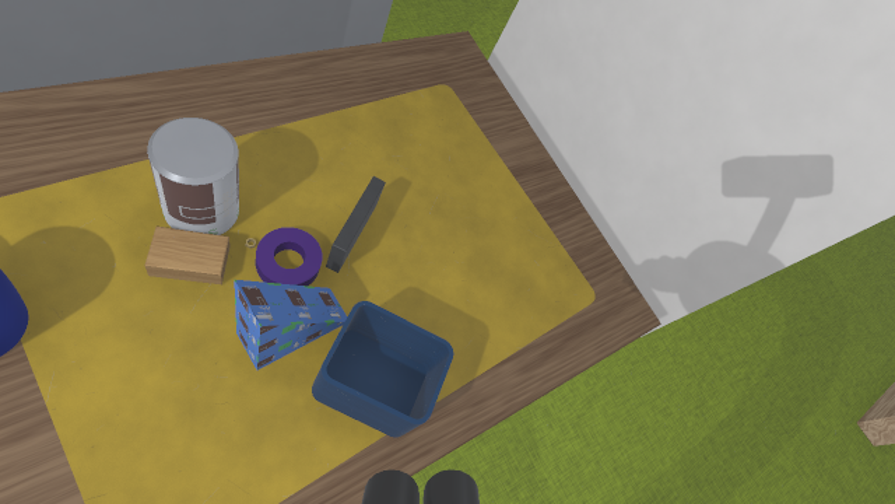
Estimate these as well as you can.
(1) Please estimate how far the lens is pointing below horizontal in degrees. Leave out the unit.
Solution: 57
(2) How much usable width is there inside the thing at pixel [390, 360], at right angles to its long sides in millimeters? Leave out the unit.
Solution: 76
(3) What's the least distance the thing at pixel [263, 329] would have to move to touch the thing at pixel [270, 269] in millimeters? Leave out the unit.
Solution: 12
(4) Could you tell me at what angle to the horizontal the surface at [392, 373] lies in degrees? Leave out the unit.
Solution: 0
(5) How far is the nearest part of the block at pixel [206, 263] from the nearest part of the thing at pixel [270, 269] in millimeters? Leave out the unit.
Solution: 27
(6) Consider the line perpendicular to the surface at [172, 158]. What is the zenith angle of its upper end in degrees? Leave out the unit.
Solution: 0
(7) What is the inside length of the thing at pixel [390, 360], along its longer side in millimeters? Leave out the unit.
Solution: 97
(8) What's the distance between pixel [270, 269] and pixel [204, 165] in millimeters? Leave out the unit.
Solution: 123
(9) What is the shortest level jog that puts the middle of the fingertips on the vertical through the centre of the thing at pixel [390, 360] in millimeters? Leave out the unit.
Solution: 142
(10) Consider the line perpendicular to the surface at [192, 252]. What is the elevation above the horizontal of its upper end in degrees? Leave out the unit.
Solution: 90
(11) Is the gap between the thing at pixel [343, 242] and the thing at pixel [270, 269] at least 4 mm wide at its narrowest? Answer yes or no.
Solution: yes
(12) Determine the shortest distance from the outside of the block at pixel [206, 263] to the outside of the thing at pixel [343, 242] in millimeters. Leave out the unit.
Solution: 100
